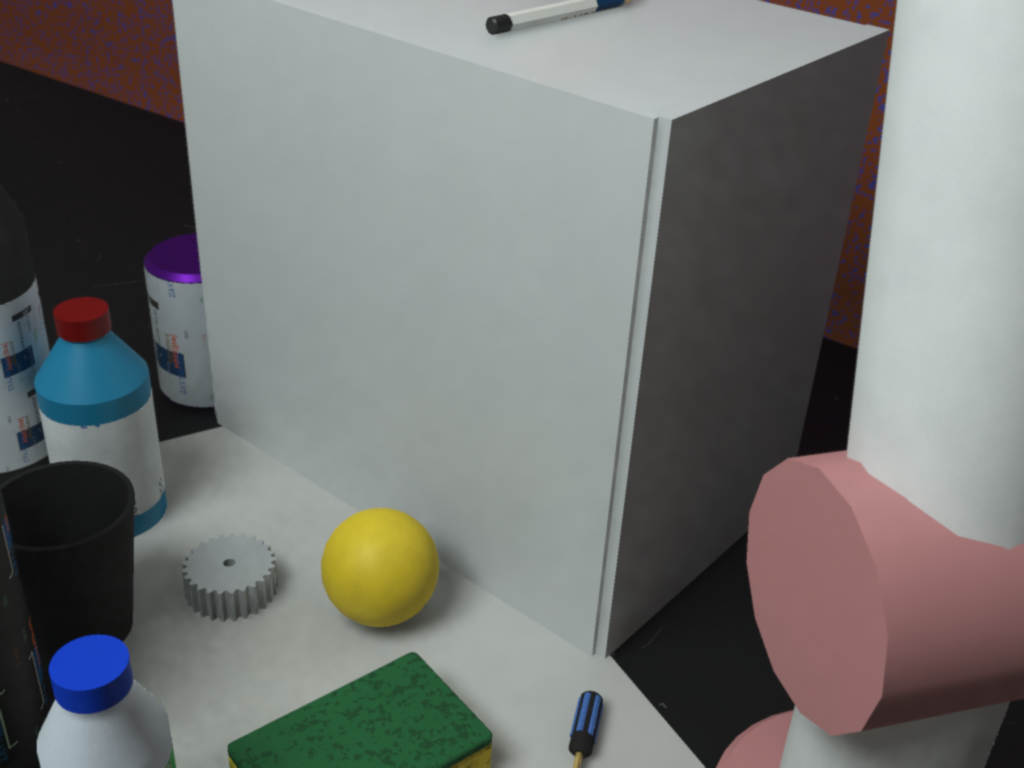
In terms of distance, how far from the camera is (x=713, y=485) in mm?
686

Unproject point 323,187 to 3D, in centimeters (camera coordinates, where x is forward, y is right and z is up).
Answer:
(65.6, -10.5, 11.0)

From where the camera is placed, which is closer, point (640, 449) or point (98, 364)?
point (640, 449)

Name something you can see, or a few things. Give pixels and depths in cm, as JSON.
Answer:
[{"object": "ball", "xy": [380, 567], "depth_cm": 63.3}, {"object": "bottle", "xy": [101, 404], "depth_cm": 67.2}]

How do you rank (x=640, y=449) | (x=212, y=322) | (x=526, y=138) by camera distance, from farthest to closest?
1. (x=212, y=322)
2. (x=640, y=449)
3. (x=526, y=138)

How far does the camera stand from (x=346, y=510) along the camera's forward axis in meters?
0.760

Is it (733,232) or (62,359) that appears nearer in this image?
(733,232)

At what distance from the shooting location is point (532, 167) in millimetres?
548

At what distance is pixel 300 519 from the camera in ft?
2.461

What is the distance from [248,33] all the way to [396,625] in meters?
0.342

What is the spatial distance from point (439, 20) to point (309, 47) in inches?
2.80

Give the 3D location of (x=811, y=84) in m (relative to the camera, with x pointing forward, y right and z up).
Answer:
(0.582, 0.149, 0.149)

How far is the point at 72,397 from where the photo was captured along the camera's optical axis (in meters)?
0.668

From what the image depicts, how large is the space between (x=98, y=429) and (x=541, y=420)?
264mm

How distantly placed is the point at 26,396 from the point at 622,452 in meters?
0.364

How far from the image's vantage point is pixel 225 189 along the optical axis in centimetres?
71.9

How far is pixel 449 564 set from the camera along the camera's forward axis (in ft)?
2.350

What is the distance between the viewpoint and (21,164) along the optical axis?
4.012 feet
